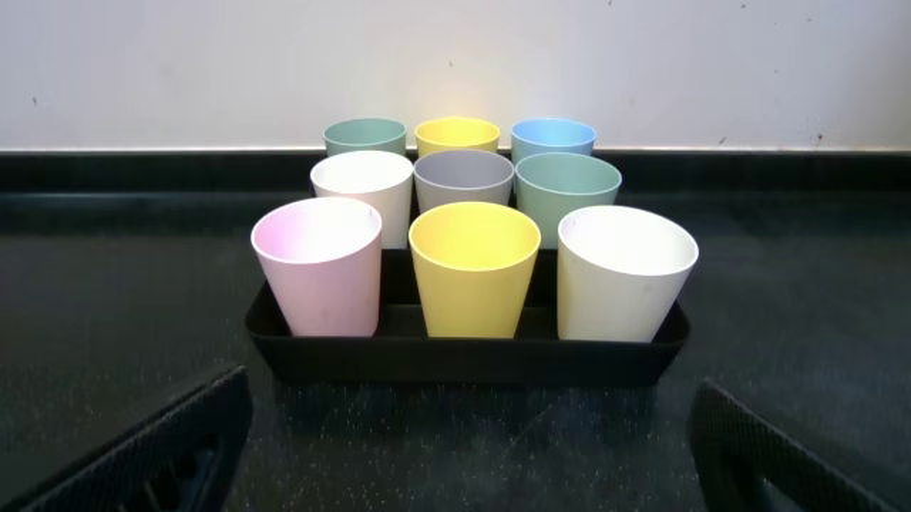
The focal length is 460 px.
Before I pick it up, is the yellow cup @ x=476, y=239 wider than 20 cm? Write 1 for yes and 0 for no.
0
